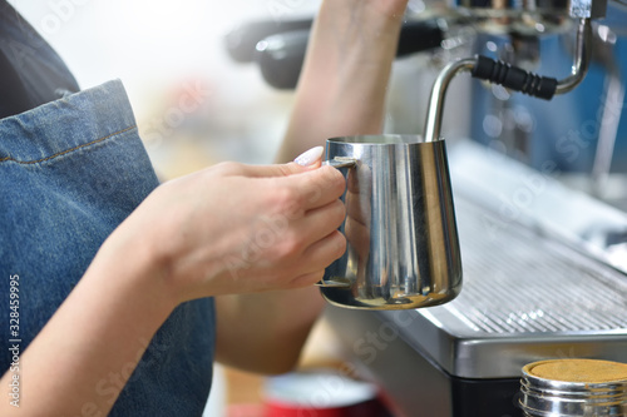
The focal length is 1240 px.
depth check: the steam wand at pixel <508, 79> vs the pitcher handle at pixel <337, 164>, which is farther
the steam wand
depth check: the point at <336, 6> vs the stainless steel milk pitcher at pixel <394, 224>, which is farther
the point at <336, 6>
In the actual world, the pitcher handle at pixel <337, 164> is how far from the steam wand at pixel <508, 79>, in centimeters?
~16.1 centimeters
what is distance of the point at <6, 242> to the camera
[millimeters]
~691 millimeters
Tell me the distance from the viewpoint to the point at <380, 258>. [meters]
~0.684 meters
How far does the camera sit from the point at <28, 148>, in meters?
~0.735 meters
